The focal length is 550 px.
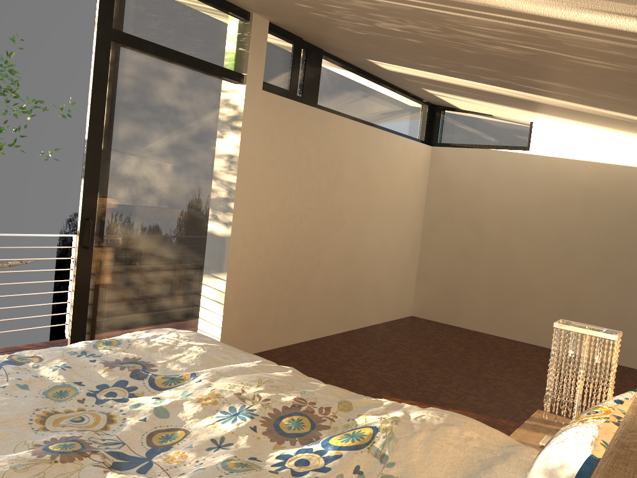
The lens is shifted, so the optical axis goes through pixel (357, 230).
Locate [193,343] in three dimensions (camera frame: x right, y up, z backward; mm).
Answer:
(-668, -458, -2239)

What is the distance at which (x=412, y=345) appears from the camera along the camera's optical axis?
504 centimetres

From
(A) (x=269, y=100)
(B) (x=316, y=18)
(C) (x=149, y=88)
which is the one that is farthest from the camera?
(A) (x=269, y=100)

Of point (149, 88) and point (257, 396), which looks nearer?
point (257, 396)

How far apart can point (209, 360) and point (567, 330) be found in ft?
4.66

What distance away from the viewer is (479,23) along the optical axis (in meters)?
2.70

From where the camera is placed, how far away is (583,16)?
7.36ft

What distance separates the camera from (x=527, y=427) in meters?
2.45

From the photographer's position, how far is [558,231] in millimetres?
5530

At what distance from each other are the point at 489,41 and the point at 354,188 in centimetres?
233

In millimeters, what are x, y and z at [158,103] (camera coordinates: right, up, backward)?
(-1193, 770, -3316)

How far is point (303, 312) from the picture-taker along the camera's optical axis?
185 inches

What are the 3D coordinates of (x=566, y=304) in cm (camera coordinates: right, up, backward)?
(209, -74, -548)

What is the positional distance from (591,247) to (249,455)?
4750 mm

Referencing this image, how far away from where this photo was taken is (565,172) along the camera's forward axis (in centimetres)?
550

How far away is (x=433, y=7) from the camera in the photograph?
8.66ft

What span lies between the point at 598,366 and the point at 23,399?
197 cm

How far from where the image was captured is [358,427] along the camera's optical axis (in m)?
1.50

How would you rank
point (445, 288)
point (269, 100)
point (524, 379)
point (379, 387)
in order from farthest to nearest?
point (445, 288), point (524, 379), point (269, 100), point (379, 387)

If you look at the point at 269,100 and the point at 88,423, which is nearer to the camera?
the point at 88,423

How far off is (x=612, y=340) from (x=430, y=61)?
2.49 m

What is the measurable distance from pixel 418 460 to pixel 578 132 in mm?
4813
